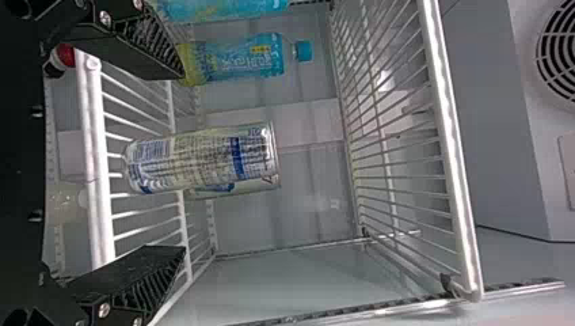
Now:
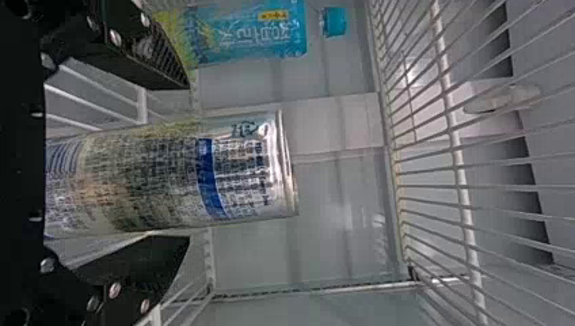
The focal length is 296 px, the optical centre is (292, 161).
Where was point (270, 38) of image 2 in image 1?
[258, 65]
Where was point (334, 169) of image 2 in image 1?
[307, 157]
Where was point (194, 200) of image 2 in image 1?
[230, 168]
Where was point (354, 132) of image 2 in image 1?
[321, 129]
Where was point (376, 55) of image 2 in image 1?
[337, 70]
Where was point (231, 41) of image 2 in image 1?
[230, 67]
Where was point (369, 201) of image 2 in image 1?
[333, 181]
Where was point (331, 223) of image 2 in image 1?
[305, 199]
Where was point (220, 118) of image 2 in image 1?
[240, 126]
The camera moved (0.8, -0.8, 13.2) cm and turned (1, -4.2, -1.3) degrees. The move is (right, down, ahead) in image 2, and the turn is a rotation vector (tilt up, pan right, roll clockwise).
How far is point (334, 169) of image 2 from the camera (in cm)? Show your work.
In image 1: (307, 157)
Lens distortion: small
With the camera's turn undone = (307, 157) rotated by (-1, 4.2, 1.3) degrees = (329, 163)
Parallax in y = 163 - 169 = -6 px, too small to triangulate
Estimated depth ~ 44.2 cm
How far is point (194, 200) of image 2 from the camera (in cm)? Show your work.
In image 1: (230, 168)
Lens distortion: small
With the camera's turn undone = (230, 168) rotated by (-1, 4.2, 1.3) degrees = (252, 172)
Parallax in x = 252 - 194 = 58 px
Pixels from centre = 252 - 292 = -40 px
Depth = (focal length * move right - pixels from centre * move ahead) / parallax = (296 * 0.8 - (-40) * 13.2) / 58 = (236.8 - (-528)) / 58 = 764.8 / 58 = 13.2 cm
